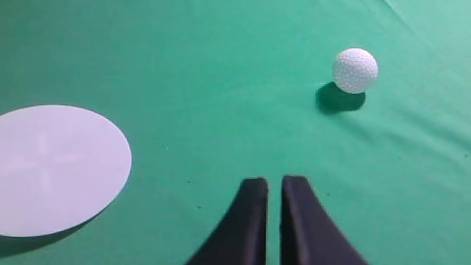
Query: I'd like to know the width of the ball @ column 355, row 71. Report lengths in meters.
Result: ~0.039 meters.
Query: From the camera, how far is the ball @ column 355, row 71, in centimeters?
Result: ~39.3 centimeters.
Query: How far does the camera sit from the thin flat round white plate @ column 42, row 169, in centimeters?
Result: ~33.6 centimeters.
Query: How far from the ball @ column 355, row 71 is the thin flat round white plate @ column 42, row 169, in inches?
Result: ~9.8 inches.
